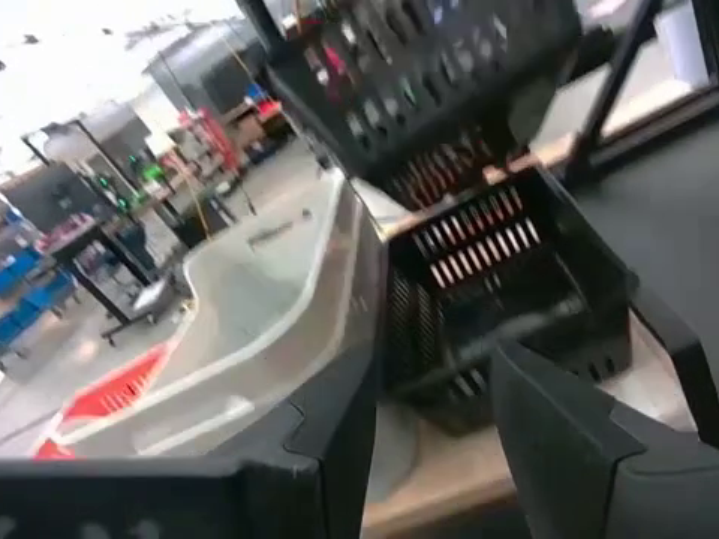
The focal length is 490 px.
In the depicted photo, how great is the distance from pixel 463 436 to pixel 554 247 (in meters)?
0.143

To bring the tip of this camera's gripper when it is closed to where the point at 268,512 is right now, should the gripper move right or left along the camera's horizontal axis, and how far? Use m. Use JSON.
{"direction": "left", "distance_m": 0.024}

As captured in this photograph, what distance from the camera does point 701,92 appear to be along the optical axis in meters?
0.612

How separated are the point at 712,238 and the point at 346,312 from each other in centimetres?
40.6

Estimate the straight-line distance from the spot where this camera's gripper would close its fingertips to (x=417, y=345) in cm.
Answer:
16.3

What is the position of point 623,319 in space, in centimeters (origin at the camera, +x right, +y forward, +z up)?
(10.3, 18.2, -2.0)

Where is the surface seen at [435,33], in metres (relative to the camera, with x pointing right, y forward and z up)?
(0.024, 0.154, 0.076)

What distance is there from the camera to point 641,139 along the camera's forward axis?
0.611 m

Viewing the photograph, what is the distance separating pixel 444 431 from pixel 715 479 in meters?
0.195

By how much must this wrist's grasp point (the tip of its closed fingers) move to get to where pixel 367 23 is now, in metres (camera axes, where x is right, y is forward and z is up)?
(-0.014, 0.044, 0.098)

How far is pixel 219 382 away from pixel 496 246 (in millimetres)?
204

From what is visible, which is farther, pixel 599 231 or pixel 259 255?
pixel 599 231

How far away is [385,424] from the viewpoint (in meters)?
0.217

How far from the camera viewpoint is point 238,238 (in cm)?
37.6

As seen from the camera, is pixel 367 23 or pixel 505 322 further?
pixel 505 322

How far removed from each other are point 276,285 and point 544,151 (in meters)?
0.573

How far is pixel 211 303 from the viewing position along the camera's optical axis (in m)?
0.385

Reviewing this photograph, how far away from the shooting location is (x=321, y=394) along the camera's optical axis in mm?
76

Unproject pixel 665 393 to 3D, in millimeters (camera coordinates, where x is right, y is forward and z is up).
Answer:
(123, 186, -50)

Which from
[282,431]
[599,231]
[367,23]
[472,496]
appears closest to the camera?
[282,431]

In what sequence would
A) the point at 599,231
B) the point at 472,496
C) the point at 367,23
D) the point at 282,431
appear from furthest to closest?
the point at 599,231
the point at 472,496
the point at 367,23
the point at 282,431

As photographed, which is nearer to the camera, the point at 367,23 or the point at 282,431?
the point at 282,431

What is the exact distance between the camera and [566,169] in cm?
63.8

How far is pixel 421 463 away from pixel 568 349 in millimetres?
89

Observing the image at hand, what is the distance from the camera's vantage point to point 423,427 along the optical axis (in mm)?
241

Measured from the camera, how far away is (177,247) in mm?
4207

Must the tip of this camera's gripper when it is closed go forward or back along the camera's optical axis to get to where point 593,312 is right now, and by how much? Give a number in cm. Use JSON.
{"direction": "forward", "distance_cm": 7.2}
